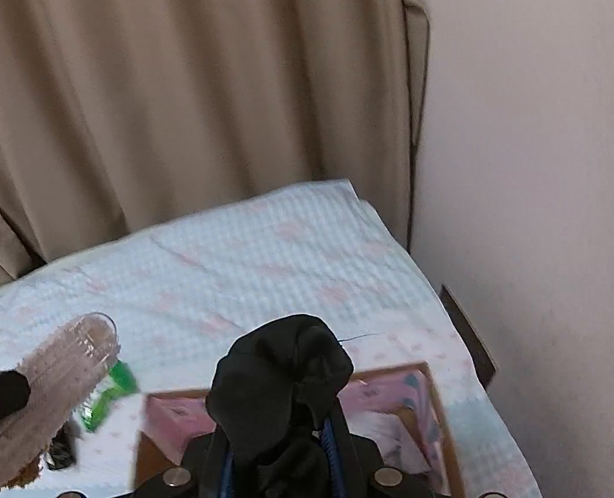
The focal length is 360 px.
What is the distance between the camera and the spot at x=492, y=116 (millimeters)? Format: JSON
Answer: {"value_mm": 490}
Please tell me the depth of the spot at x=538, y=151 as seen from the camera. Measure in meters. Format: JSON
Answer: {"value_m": 0.410}
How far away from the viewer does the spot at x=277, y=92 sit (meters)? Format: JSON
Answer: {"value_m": 0.713}
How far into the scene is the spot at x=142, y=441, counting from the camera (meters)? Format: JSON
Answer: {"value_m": 0.306}
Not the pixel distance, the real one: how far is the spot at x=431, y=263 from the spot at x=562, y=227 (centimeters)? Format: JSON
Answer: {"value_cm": 44.8}
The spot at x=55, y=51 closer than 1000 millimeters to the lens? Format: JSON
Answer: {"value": true}
